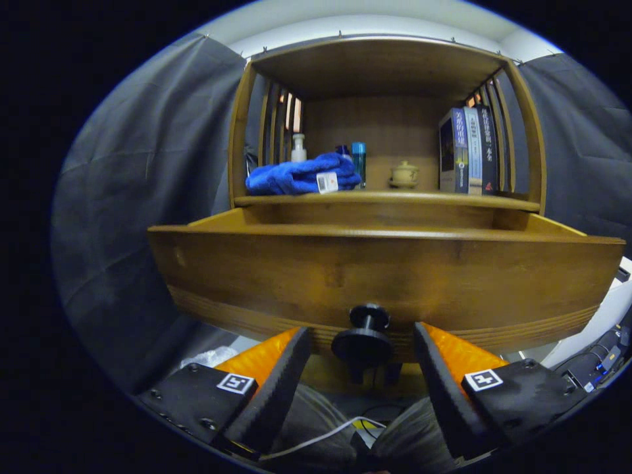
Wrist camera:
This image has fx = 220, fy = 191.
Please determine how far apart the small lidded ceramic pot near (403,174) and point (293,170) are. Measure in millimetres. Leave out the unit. 365
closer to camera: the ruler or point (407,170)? ruler not found
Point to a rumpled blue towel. (301,176)
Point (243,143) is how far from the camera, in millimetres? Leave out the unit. 403
